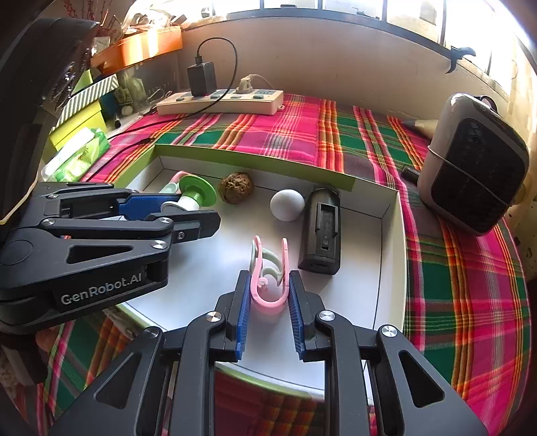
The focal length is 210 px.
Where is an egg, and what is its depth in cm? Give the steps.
Location: (288, 203)
Endpoints: (276, 218), (296, 191)
Span in pixels = √((296 - 276)² + (218 - 191)²) = 34 px
True span ≈ 2.5 cm
Distance from the camera = focal length · true span / span in pixels = 210 · 2.5 / 34 = 15.4 cm
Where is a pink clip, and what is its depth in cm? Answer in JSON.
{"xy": [258, 283], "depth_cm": 11.1}
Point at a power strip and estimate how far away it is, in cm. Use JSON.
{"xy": [263, 102], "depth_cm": 28.3}
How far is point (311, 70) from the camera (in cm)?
35.6
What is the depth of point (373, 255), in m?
0.140
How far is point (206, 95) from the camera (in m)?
0.319
